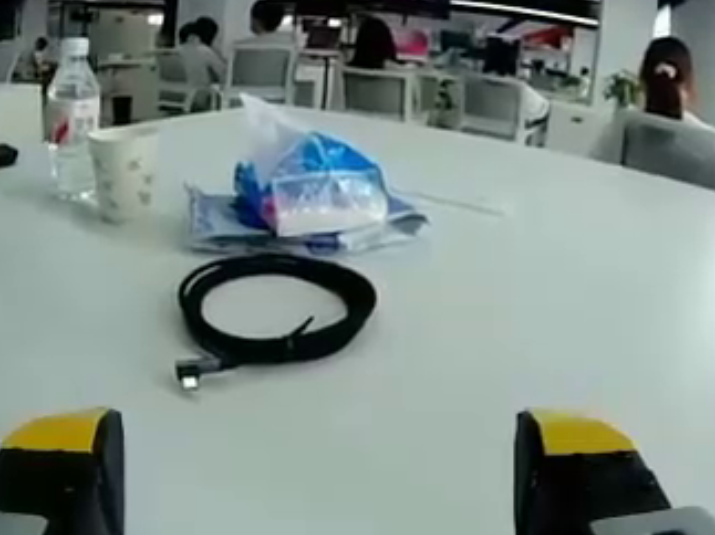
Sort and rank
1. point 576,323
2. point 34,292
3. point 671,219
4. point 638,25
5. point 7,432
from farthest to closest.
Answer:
point 638,25, point 671,219, point 576,323, point 34,292, point 7,432

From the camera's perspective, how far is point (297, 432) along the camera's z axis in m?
0.215

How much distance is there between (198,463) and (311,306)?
15.2 centimetres

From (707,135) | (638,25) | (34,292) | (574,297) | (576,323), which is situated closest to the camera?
(34,292)

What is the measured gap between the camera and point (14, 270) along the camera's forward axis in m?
0.297

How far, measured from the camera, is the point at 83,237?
36.9 cm

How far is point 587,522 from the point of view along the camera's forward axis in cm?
5.9

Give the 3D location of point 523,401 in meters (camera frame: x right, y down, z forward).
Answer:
(0.095, 0.078, 0.248)

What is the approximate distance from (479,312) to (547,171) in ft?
1.925

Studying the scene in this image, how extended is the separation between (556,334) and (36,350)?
340 mm

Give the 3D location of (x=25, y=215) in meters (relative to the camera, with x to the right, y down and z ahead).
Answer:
(-0.342, -0.045, 0.394)

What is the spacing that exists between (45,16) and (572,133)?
5.602 metres

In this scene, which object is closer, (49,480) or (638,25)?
(49,480)

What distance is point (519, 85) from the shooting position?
2883 mm

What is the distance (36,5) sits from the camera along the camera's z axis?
381.5cm

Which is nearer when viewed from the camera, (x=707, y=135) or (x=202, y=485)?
(x=202, y=485)

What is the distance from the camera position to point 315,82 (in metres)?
3.548

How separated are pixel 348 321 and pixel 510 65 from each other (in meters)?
3.246

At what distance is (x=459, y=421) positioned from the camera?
0.761 ft

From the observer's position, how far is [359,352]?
280mm

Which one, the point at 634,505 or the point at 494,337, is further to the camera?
the point at 494,337

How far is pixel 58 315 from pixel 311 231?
0.203 m

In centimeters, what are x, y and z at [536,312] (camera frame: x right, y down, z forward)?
(13.8, 3.7, 34.1)
